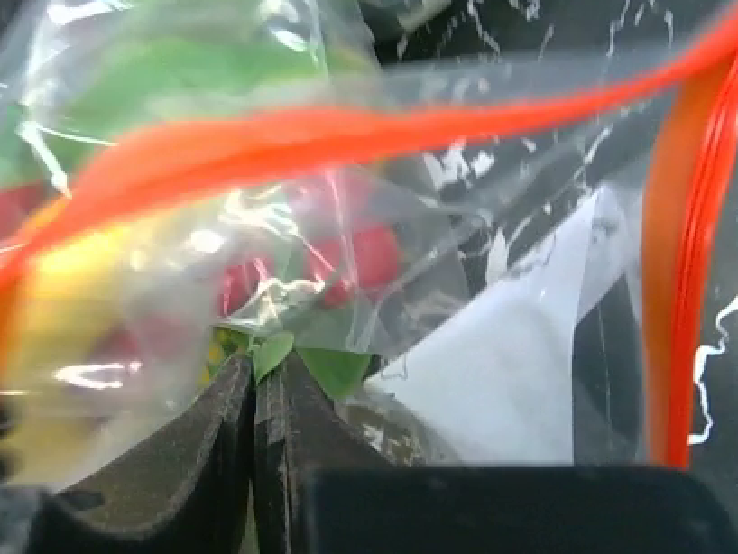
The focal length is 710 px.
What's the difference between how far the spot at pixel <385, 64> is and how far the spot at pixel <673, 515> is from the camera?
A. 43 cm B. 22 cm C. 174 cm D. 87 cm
B. 22 cm
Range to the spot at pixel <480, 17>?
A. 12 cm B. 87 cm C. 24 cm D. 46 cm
C. 24 cm
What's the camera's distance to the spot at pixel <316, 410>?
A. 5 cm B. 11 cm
B. 11 cm
